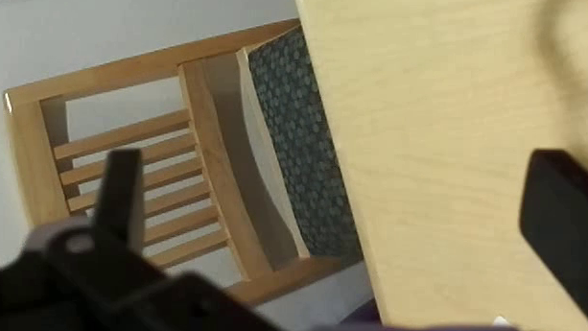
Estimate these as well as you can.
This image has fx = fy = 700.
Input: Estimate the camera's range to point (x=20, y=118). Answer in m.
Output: Around 1.089 m.
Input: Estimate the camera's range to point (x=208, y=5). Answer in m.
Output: Around 1.348 m.
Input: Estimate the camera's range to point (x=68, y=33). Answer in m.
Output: Around 1.169 m.
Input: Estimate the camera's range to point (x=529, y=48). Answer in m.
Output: Around 0.498 m.
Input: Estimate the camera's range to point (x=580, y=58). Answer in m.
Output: Around 0.474 m.
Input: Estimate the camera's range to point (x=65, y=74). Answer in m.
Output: Around 1.159 m.
